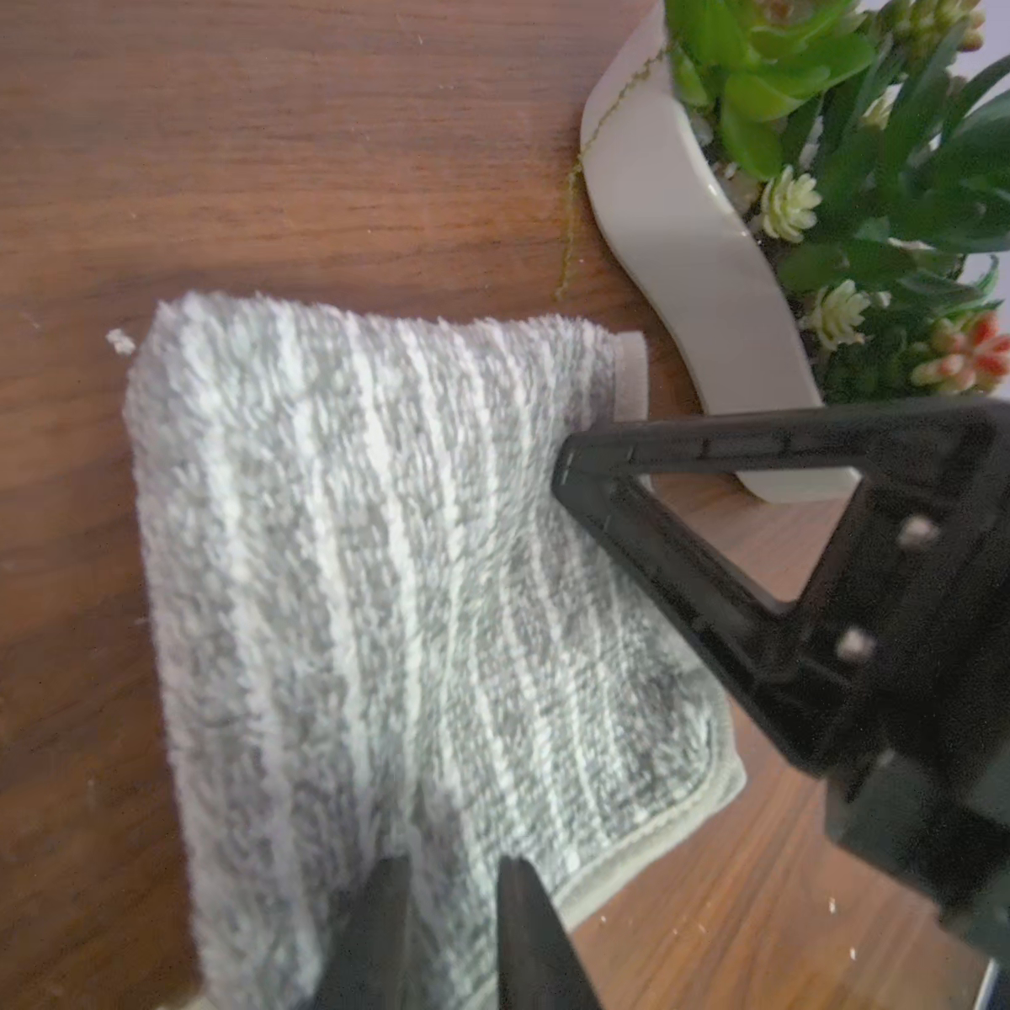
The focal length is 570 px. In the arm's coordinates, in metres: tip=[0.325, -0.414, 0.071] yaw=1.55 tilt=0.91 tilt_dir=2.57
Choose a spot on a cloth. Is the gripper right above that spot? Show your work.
Cloth: pixel (433, 688)
Spot straight below the gripper: (401, 830)
Error right in the image ≈ 0.005 m
Error up in the image ≈ 0.024 m
Image right, in the arm's axes = (cos(yaw), sin(yaw)) = (cos(1.55), sin(1.55)) = (0.021, 1.000)
Image up, in the arm's axes = (-sin(yaw), cos(yaw)) = (-1.000, 0.021)
Move = error right × image right + error up × image up = 0.005 × (0.021, 1.000) + 0.024 × (-1.000, 0.021) = (-0.024, 0.006) m
Goal = tip + move = (0.325, -0.414) + (-0.024, 0.006) = (0.301, -0.408) m
Distance to move = √((-0.024)² + 0.006²) = 0.025 m
Lined up (within 0.02 m)? 0.025 ≥ 0.02, so no
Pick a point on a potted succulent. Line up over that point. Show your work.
Potted succulent: pixel (798, 170)
Spot straight below the gripper: (401, 830)
Error right in the image ≈ 0.090 m
Error up in the image ≈ 0.152 m
Image right, in the arm's axes = (cos(yaw), sin(yaw)) = (cos(1.55), sin(1.55)) = (0.021, 1.000)
Image up, in the arm's axes = (-sin(yaw), cos(yaw)) = (-1.000, 0.021)
Move = error right × image right + error up × image up = 0.090 × (0.021, 1.000) + 0.152 × (-1.000, 0.021) = (-0.150, 0.093) m
Goal = tip + move = (0.325, -0.414) + (-0.150, 0.093) = (0.175, -0.321) m
Distance to move = √((-0.150)² + 0.093²) = 0.176 m
Lined up already (within 0.02 m)? 0.176 ≥ 0.02, so no
